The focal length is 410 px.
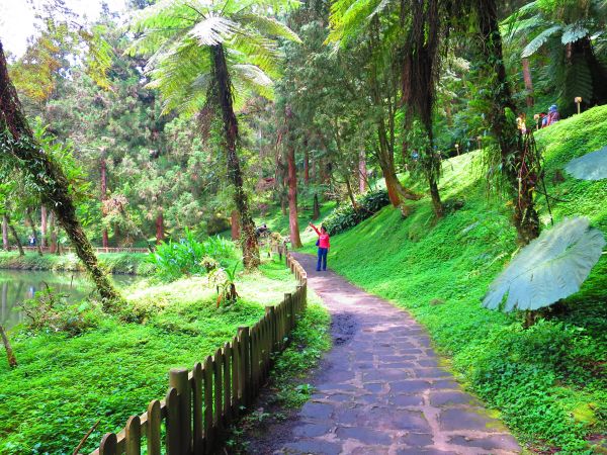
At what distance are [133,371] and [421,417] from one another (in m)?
2.92

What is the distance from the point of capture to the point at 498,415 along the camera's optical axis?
11.4ft

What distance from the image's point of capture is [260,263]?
41.3ft

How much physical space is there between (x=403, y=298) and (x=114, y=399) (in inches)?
252

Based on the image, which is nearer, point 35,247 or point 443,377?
point 443,377

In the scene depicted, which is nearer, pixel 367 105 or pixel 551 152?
pixel 551 152

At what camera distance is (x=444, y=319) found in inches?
248

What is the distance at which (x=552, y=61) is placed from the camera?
515 inches

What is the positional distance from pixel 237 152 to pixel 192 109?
2493 millimetres

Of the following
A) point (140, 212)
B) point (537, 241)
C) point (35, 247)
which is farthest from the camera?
point (35, 247)

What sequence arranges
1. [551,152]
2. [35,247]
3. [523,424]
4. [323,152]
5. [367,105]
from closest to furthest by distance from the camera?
[523,424] < [551,152] < [367,105] < [323,152] < [35,247]

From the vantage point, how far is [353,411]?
3707 millimetres

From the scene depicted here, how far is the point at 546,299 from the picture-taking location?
328 cm

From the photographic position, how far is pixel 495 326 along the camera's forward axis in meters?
5.00

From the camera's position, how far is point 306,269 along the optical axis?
14992 mm

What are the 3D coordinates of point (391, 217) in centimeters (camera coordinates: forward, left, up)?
(1565, -338, 37)

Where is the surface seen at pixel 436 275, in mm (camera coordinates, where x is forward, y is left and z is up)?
(8938, -2932, -1059)

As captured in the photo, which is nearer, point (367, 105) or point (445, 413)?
point (445, 413)

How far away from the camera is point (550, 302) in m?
3.21

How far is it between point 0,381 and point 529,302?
5324 millimetres

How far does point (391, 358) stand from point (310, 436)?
86.2 inches

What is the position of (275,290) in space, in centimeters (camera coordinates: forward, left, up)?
(906, 62, -141)

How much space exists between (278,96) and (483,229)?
1168 cm
